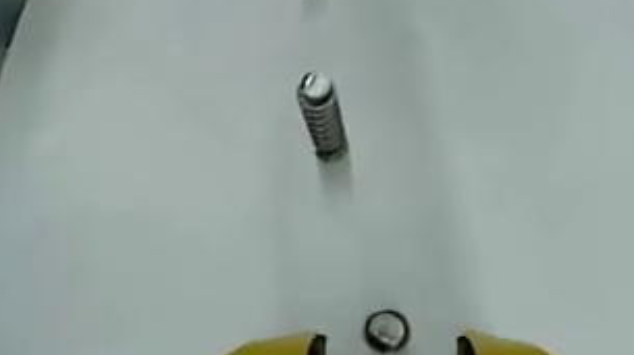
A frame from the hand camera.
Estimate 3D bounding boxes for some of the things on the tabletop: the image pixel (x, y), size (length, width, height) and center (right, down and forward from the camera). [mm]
1. metal spring: [317, 96], [14, 12, 58], [4, -23, 191] mm

